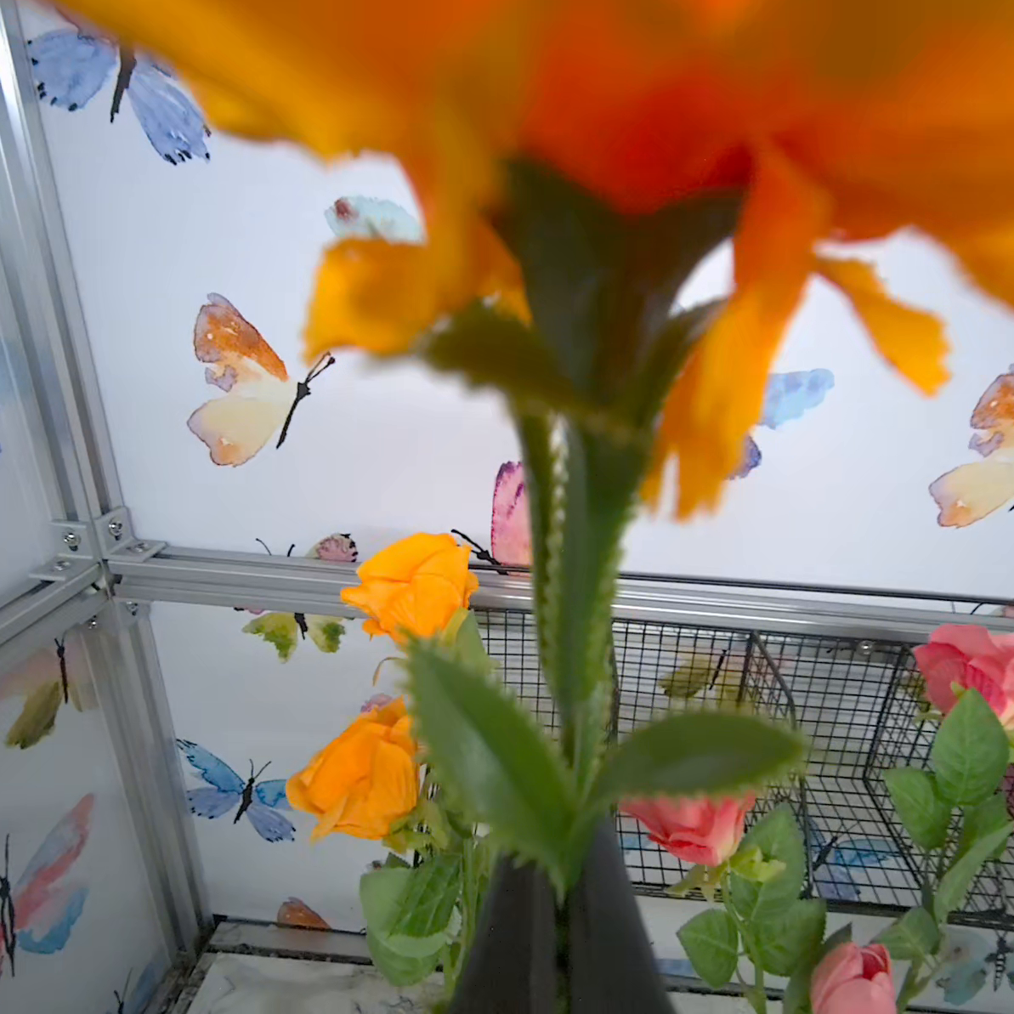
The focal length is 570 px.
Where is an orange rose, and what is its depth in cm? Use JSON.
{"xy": [354, 785], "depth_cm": 27.3}
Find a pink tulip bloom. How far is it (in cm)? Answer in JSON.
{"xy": [863, 969], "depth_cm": 28.1}
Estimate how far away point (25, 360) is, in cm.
37.9
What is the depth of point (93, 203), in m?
0.365
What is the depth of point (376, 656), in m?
0.475
